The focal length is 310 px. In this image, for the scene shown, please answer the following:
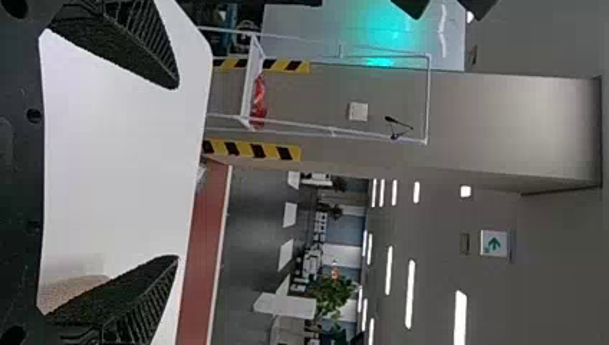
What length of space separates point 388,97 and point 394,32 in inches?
20.28

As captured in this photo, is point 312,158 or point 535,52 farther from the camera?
point 535,52

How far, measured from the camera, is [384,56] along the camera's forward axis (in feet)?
6.53

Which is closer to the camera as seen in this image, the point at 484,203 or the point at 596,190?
the point at 596,190

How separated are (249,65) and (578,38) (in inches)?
95.08

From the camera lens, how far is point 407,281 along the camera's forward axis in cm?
622.8

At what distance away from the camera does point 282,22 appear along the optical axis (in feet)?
7.64

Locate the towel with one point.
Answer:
(71,292)

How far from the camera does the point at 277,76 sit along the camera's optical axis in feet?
7.28

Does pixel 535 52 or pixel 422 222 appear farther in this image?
pixel 422 222

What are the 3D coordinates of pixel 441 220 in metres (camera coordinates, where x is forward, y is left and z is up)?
(4.698, -2.076, -0.749)

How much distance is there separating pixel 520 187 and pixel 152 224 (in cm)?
267.5

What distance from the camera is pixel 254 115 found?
6.536 feet

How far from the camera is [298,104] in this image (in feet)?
7.13

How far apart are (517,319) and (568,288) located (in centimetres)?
67.1

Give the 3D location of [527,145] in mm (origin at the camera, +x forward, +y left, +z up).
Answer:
(1967, -1424, 162)

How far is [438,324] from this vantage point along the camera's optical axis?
4345 millimetres

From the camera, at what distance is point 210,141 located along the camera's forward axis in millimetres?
2194
